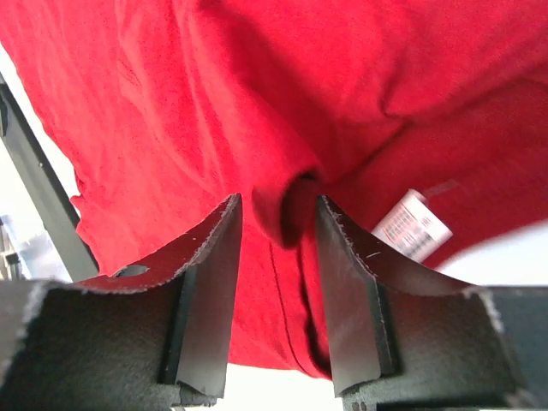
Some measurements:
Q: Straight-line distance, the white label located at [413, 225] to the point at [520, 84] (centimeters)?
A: I'd say 5.3 centimeters.
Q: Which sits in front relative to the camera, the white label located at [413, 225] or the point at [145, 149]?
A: The white label located at [413, 225], it seems.
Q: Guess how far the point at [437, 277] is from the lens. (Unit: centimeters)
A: About 6.7 centimeters.
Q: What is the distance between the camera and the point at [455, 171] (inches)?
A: About 4.4 inches.
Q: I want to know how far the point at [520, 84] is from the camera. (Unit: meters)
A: Somewhere near 0.094 meters.
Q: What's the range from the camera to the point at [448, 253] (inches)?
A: Looks like 4.5 inches.
